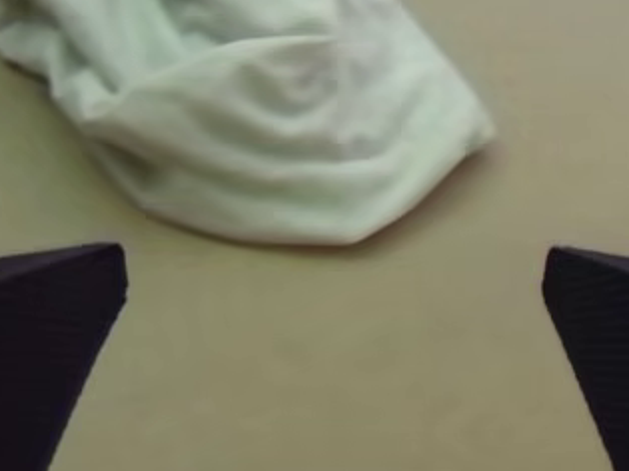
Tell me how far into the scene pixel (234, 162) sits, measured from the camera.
I'd say 0.246 m.
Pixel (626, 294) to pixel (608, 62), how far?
It comes to 0.308 m.
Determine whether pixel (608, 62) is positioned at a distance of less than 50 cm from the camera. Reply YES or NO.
YES.
